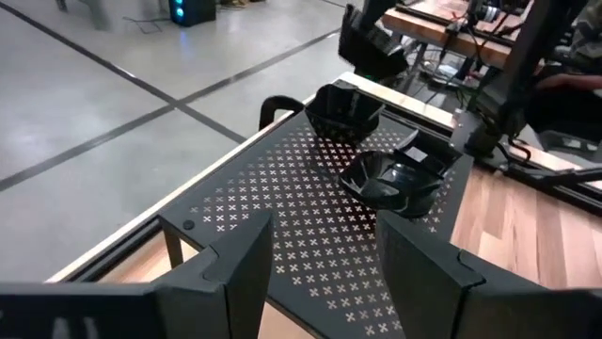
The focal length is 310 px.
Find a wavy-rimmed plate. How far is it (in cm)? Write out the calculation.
Position in the image: (343, 107)
Edge pixels: (307, 106), (379, 122)
Span in the image = sqrt((379 - 307)**2 + (122 - 106)**2) = 74 px
True span ~ 9.5 cm
Depth = focal length * true span / span in the image = 310 * 9.5 / 74 = 39.8 cm
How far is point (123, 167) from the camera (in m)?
1.646
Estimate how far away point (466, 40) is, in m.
1.534
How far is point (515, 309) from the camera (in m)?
0.048
